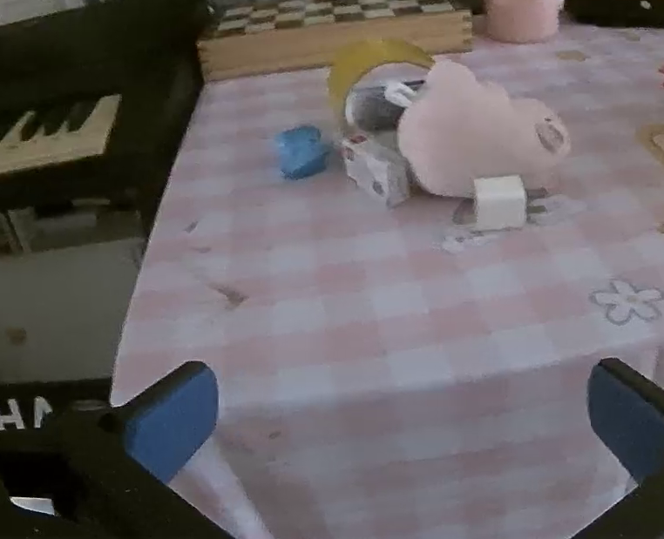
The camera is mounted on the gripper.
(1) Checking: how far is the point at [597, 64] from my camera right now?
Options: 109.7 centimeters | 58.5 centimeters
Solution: 58.5 centimeters
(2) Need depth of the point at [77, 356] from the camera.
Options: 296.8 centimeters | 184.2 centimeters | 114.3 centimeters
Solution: 114.3 centimeters
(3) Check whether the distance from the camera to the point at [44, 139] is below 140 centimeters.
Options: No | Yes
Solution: Yes
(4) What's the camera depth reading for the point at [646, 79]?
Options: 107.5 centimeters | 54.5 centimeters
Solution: 54.5 centimeters
